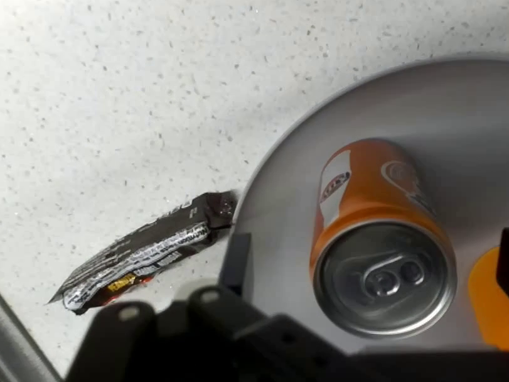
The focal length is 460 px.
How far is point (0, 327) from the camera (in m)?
0.343
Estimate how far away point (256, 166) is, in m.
0.274
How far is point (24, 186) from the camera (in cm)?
29.1
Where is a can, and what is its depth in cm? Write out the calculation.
Location: (381, 251)
Edges: (310, 256), (438, 224)
Size in the image = √((438 − 310)² + (256 − 224)²) = 132 px
Actual size ≈ 4.9 cm
Depth = focal length × actual size ÷ size in the image = 460 × 4.9 ÷ 132 = 17.1 cm
